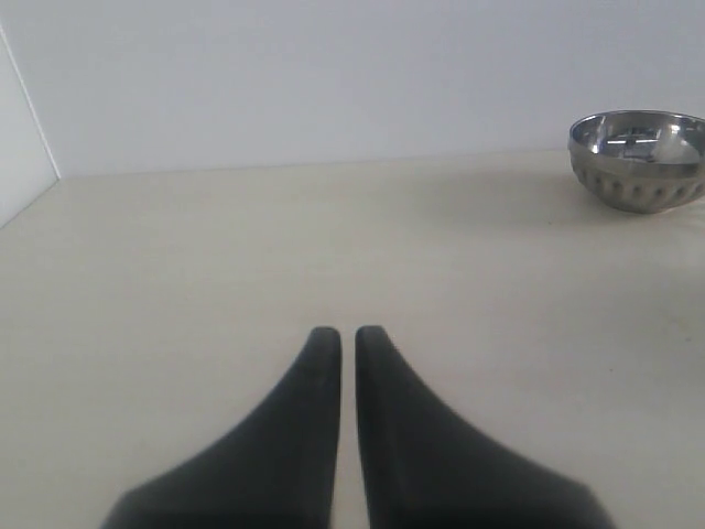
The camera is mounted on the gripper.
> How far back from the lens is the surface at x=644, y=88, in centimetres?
61.0
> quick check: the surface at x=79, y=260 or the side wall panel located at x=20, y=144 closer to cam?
surface at x=79, y=260
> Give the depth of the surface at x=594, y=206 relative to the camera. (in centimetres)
53.7
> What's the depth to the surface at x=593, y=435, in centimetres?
31.2
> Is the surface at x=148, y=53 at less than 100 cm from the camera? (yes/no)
Yes
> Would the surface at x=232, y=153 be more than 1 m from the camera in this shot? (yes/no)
No
